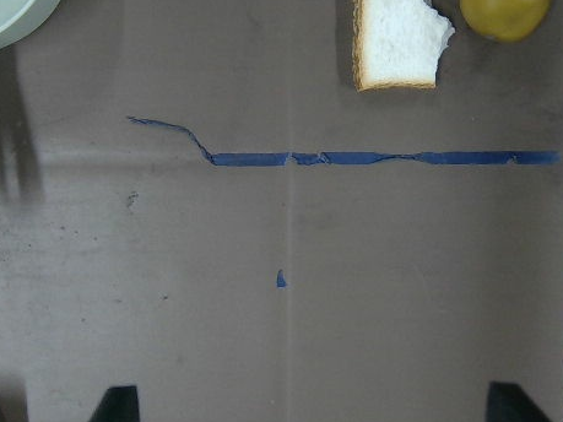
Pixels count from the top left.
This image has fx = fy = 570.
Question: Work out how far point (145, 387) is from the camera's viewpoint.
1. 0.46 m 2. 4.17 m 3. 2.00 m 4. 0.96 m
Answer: 1

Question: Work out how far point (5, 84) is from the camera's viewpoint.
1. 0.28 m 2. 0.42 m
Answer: 2

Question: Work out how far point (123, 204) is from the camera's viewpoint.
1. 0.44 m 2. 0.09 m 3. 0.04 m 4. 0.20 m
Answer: 1

